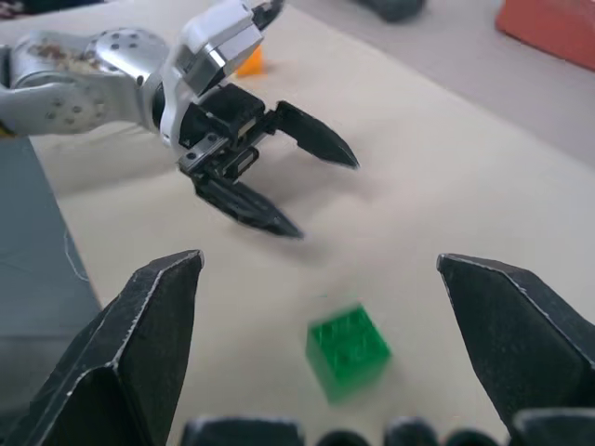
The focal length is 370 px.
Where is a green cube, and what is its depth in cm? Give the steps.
Location: (348, 353)
Edges: (330, 318), (364, 385)
Size in the image = √((364 − 330)² + (385 − 318)²) = 75 px
Actual size ≈ 3.8 cm
Distance from the camera = focal length × actual size / size in the image = 370 × 3.8 / 75 = 18.7 cm
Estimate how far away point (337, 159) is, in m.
0.28
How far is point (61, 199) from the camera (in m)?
0.28
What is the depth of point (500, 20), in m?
0.50
